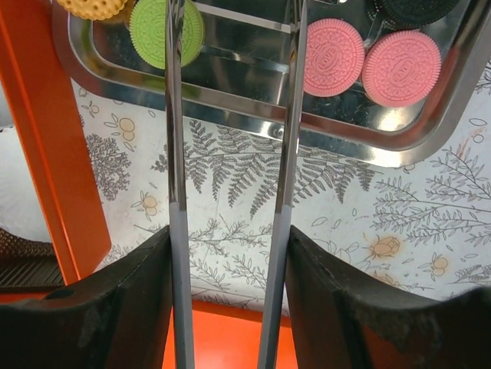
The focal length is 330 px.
Operator: Holding the gripper still, which way must the pink cookie @ (401, 71) be shifted, right or left as the camera sees it, to end up at the gripper? Format: JSON
Robot: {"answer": "left"}
Operator: If someone said the camera shows the pink cookie @ (401, 71) on the gripper's left, would you disagree or agree? Format: JSON
Robot: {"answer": "disagree"}
